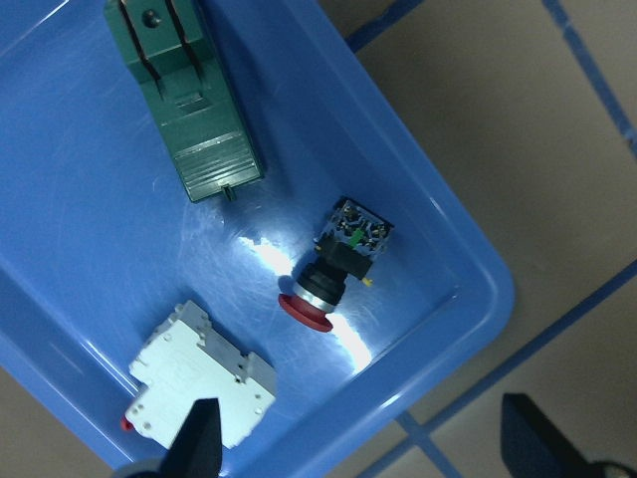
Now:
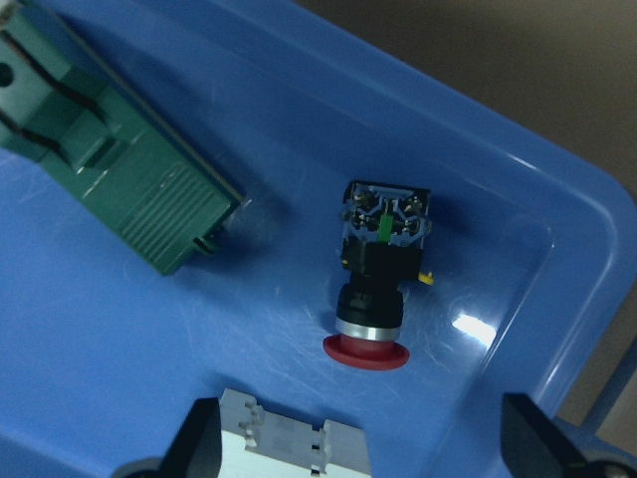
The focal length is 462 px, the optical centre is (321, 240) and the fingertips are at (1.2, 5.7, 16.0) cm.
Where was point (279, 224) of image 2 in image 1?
[280, 201]
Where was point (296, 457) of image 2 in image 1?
[227, 365]
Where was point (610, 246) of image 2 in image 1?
[488, 310]
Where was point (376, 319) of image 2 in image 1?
[323, 293]
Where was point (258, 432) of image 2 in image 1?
[206, 338]
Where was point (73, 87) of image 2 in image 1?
[194, 49]
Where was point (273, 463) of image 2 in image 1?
[211, 362]
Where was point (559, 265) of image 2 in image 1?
[453, 310]
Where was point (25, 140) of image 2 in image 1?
[143, 67]
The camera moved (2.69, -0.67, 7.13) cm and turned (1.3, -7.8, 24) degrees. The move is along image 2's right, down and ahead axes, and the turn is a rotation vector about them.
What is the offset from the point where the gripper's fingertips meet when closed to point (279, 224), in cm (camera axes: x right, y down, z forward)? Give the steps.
Match in image 1: (280, 201)
Lens distortion: small
Without the rotation = (280, 201) rotated by (-1.3, 7.8, -24) degrees = (331, 218)
Parallax in x = 331 - 279 = 52 px
Pixels from centre = 331 - 321 = 10 px
Depth = (focal length · move right - pixels from centre · move ahead) / parallax = (462 · 2.69 - 10 · 7.13) / 52 = (1242.78 - 71.3) / 52 = 1171.48 / 52 = 22.5 cm
Right of the camera = (x - centre x) · depth / focal length = (279 - 321) · 22.5 / 462 = -2.0 cm
Down from the camera = (y - centre y) · depth / focal length = (224 - 240) · 22.5 / 462 = -0.8 cm
From the fingertips = (right, down, depth) - fingertips = (-2.0, -0.8, 22.5) - (1.2, 5.7, 16.0) = (-3.2, -6.5, 6.5) cm
Would closing now pinch that exact spot? no
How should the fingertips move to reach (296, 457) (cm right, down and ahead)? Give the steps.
Match in image 1: (227, 365)
Lens distortion: small
Without the rotation = (227, 365) rotated by (-1.3, 7.8, -24) degrees = (349, 389)
Parallax in y = 389 - 457 = -68 px
Pixels from centre = 389 - 240 = 149 px
Depth = (focal length · move down - pixels from centre · move ahead) / parallax = (462 · (-0.67) - 149 · 7.13) / (-68) = (-309.54 - 1062.37) / (-68) = -1371.91 / (-68) = 20.2 cm
Right of the camera = (x - centre x) · depth / focal length = (296 - 321) · 20.2 / 462 = -1.1 cm
Down from the camera = (y - centre y) · depth / focal length = (457 - 240) · 20.2 / 462 = 9.5 cm
From the fingertips = (right, down, depth) - fingertips = (-1.1, 9.5, 20.2) - (1.2, 5.7, 16.0) = (-2.3, 3.8, 4.2) cm
Would closing now pinch that exact spot? no
